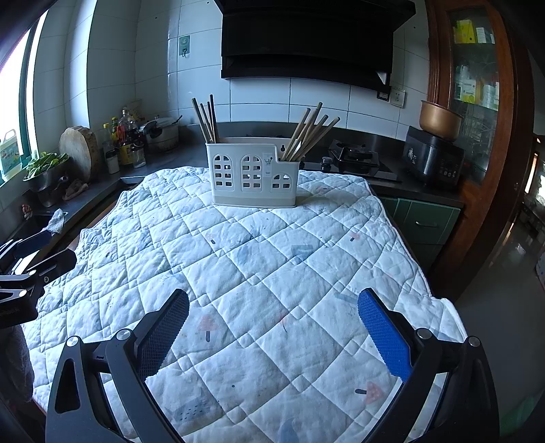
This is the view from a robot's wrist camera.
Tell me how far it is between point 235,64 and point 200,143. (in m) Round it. 0.50
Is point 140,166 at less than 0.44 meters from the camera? no
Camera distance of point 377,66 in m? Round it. 0.72
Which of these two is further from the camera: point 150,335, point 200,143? point 200,143
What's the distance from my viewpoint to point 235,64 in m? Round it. 0.82
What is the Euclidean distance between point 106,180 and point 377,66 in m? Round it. 1.43
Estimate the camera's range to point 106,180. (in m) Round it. 0.70
